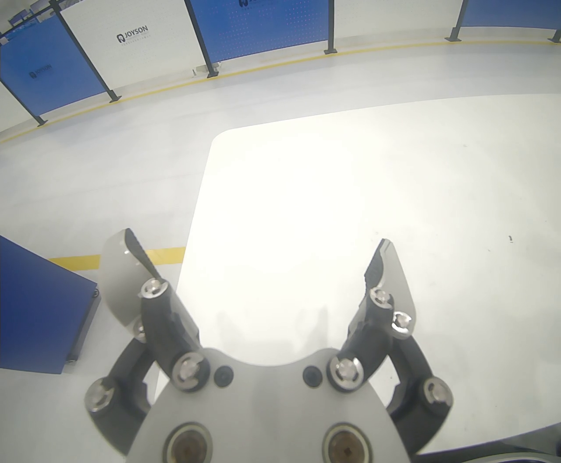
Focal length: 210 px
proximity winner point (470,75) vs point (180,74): Point (470,75).
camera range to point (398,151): 1.3 feet.
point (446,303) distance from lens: 0.8 feet.
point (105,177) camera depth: 5.7 feet.
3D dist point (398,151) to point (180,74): 11.1 feet.
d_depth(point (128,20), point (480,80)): 1.4 feet.
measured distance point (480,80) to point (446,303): 8.7 feet.
